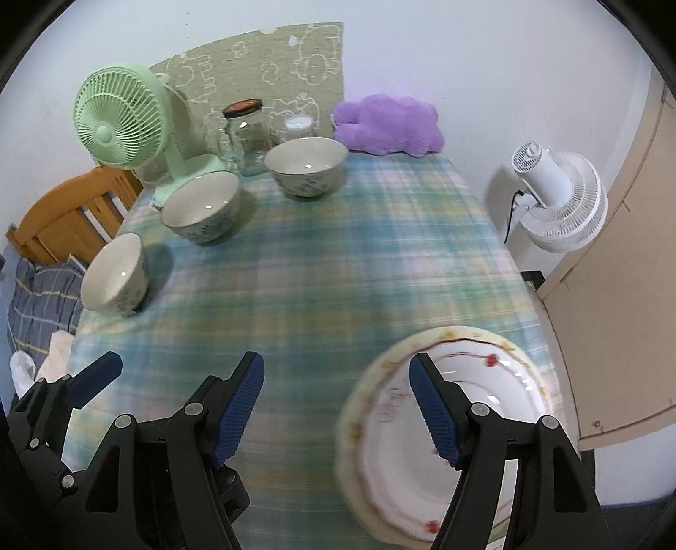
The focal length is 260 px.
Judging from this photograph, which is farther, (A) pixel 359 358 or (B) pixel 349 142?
(B) pixel 349 142

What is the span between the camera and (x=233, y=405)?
0.08 meters

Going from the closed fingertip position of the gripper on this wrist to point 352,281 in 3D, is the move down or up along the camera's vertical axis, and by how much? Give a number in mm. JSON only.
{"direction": "up", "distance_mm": 46}

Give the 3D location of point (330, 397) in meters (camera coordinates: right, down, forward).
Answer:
(-0.005, 0.103, 0.234)

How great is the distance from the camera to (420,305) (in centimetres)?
28.4

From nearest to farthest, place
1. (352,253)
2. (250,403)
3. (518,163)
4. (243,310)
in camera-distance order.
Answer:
1. (250,403)
2. (243,310)
3. (352,253)
4. (518,163)

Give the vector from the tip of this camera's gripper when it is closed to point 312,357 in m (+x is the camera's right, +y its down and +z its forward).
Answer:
(-0.025, 0.031, 0.128)

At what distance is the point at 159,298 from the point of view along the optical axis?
30.2 cm

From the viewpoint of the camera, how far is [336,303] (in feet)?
0.95

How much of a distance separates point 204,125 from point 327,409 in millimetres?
600

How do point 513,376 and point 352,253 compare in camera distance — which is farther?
point 352,253

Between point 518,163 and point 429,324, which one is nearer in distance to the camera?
point 429,324

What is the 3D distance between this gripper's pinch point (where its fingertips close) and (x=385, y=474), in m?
0.13

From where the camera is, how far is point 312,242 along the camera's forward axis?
0.34 meters

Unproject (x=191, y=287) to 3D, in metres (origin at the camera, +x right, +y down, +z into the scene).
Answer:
(-0.193, -0.003, 0.309)

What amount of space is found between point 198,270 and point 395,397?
0.966ft

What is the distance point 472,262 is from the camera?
0.32 meters

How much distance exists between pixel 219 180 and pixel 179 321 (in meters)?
0.21

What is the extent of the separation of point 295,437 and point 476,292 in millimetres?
262

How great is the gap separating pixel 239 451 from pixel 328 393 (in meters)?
0.11

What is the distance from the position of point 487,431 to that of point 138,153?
0.50 meters

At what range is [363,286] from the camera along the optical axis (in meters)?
0.30

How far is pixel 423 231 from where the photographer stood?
1.136 ft

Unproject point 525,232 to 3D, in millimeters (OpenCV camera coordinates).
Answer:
(493, -149, 533)

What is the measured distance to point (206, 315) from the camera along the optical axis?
0.29m

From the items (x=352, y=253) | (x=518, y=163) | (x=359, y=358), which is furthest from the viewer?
(x=518, y=163)

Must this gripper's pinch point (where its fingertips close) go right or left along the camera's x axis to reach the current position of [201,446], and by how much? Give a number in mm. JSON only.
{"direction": "left", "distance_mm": 40}
